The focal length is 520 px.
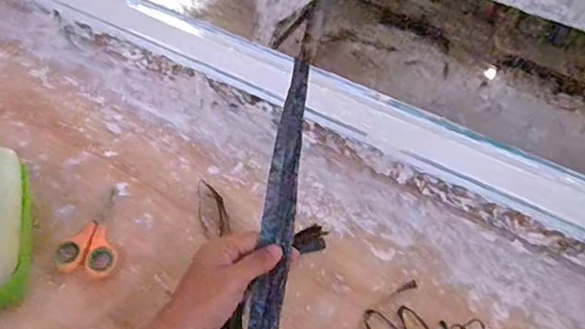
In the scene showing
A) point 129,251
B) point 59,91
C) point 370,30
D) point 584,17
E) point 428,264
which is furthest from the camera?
point 370,30

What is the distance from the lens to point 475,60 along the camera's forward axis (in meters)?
2.484

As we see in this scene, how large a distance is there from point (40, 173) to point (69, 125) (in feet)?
0.358

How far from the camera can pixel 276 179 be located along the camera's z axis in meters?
0.431

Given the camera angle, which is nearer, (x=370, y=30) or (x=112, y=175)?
(x=112, y=175)

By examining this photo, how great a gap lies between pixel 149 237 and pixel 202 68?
0.268 m

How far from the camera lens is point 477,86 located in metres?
2.507

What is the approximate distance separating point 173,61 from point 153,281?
1.064 ft

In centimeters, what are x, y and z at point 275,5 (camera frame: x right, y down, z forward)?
(-6.2, -48.4, 160.8)

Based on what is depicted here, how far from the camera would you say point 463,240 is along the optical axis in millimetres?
628

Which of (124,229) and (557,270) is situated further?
(557,270)

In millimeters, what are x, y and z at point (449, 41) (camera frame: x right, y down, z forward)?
(687, -553, 2512)

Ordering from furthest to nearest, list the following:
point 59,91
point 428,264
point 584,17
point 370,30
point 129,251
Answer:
point 370,30 > point 584,17 > point 59,91 > point 428,264 > point 129,251

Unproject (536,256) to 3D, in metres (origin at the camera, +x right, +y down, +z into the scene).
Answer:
(0.266, 0.104, 0.628)

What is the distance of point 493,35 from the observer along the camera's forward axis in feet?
7.964

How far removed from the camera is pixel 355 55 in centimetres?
269.7

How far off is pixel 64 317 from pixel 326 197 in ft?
1.037

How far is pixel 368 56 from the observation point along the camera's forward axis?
8.803ft

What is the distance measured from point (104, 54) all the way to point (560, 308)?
2.122ft

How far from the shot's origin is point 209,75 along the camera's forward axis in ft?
2.269

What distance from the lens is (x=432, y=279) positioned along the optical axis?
574 millimetres

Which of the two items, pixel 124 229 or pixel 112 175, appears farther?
pixel 112 175

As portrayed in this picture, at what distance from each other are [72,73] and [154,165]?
211mm
